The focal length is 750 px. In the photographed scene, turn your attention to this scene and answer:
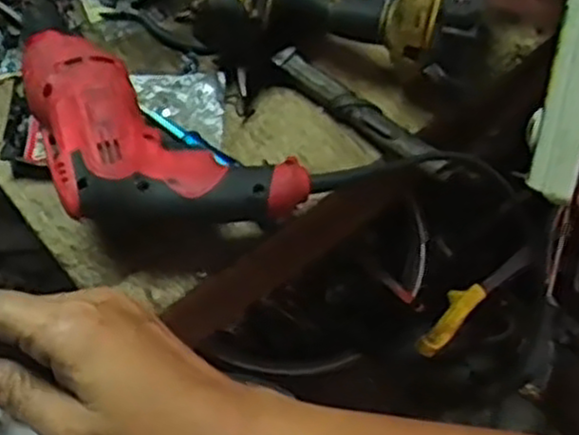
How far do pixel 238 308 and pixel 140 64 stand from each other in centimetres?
27.0

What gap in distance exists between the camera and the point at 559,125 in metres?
0.659

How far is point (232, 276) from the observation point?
793mm

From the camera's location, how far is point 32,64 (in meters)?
0.572

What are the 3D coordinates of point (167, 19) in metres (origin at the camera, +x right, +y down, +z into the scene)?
(-0.110, -0.173, 0.690)

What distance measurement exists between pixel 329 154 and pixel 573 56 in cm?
20.8

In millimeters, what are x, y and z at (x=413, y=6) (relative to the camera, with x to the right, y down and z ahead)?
(89, -153, 590)

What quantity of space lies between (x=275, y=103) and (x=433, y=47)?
0.442 feet

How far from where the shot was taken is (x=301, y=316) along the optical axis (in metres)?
0.827

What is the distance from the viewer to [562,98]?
0.657 metres

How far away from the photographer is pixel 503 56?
68.7 centimetres

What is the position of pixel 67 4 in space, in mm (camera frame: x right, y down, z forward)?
(-201, -190, 693)

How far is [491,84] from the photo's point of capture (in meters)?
0.676

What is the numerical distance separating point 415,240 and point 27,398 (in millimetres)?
598

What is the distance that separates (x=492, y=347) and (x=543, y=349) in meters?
0.081

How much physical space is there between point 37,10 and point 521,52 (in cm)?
41.0

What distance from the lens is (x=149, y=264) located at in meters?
0.579

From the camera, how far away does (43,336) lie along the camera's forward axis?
27.3cm
